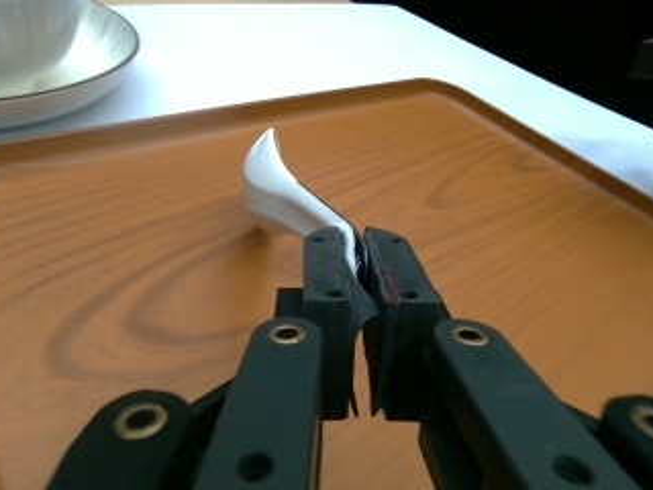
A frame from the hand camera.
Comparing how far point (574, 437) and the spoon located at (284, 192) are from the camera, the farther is the spoon located at (284, 192).
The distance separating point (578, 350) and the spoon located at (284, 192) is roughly 15.1 cm.
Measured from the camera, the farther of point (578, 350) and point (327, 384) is point (578, 350).
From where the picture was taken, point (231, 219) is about 21.2 cm away.
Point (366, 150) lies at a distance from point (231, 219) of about 11.8 cm.
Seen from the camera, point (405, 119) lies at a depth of 33.9 cm.
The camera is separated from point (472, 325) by 7.5 cm.
